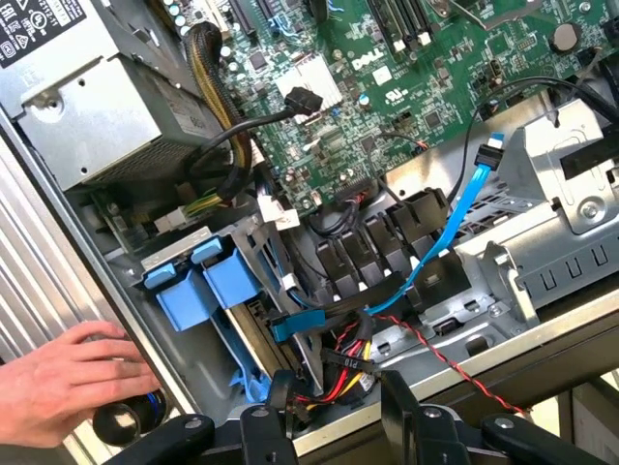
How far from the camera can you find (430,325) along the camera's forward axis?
27.6 centimetres

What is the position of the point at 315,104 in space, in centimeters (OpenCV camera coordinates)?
(0.5, -9.6, 27.6)

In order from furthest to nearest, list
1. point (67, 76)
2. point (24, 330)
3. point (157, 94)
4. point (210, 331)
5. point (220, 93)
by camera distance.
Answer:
point (24, 330), point (210, 331), point (220, 93), point (157, 94), point (67, 76)

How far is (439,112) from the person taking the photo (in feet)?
1.081

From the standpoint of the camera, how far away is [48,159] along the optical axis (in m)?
0.196

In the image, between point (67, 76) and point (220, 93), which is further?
point (220, 93)

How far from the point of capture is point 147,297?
0.226 metres

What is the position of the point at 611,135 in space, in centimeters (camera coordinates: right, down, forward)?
(19.9, -6.7, 24.7)

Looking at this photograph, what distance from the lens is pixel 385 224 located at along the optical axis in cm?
27.7

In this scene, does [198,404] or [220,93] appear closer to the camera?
[198,404]

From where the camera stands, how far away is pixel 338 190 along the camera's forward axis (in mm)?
341

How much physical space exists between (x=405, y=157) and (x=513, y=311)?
6.23 inches

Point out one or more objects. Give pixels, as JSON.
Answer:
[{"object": "blue data cable", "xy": [455, 222]}]

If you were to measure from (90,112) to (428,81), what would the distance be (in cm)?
26.2

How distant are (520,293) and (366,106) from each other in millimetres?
199

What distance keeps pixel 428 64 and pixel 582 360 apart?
24.9 cm

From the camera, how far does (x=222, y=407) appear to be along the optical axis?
0.835ft

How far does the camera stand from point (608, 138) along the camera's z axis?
0.246 meters
